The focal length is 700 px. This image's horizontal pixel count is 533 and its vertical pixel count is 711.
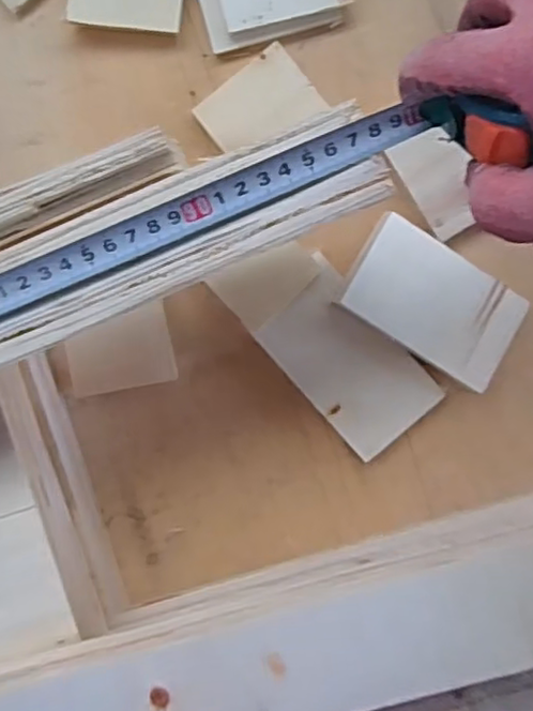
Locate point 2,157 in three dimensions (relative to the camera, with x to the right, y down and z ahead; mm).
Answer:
(-180, -135, 442)

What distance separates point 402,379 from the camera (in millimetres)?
480

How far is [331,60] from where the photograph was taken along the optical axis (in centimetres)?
43.4

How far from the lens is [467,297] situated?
1.513ft

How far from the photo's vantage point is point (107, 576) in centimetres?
48.5

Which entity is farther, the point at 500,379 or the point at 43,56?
the point at 500,379

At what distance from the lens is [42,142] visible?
17.53 inches

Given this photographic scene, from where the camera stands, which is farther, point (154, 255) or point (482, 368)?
point (482, 368)

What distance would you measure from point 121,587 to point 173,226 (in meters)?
0.322

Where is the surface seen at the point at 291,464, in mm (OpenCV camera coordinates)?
(14, 67, 505)

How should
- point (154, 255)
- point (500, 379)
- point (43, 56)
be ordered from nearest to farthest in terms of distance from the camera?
point (154, 255) → point (43, 56) → point (500, 379)

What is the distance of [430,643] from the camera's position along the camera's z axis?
0.392m

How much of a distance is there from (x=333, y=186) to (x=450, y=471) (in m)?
0.288

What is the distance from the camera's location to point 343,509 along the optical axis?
51.6 cm

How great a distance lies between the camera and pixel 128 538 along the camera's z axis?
0.518m

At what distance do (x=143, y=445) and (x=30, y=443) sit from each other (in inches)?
4.19

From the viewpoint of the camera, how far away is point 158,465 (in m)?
0.499

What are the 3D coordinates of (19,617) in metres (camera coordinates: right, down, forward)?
(-0.139, 0.139, 0.413)

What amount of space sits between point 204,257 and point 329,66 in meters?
0.218

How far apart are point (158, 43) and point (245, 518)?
32.9 centimetres

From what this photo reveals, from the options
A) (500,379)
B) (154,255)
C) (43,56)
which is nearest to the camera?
(154,255)

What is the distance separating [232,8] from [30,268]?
0.235m
